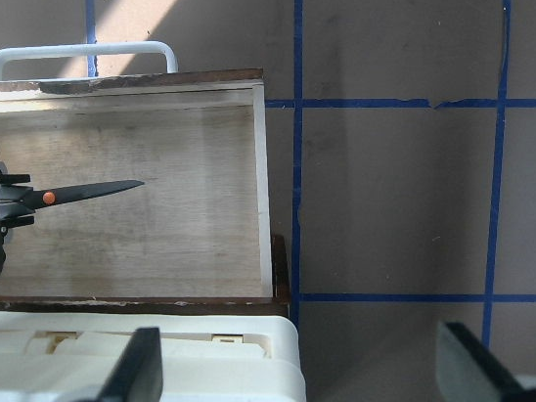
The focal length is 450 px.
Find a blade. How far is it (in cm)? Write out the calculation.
Position in the image: (39, 199)
Edges: (22, 201), (137, 186)
Span in pixels = √((137 - 22)² + (201 - 186)²) = 116 px
Physical span ≈ 9.7 cm
Distance = focal length × physical span / span in pixels = 450 × 9.7 / 116 = 37.6 cm
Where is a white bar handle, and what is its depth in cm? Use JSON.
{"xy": [4, 55], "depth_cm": 39.1}
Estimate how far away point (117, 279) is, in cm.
43.1
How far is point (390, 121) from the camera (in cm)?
53.4
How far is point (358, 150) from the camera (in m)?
0.538
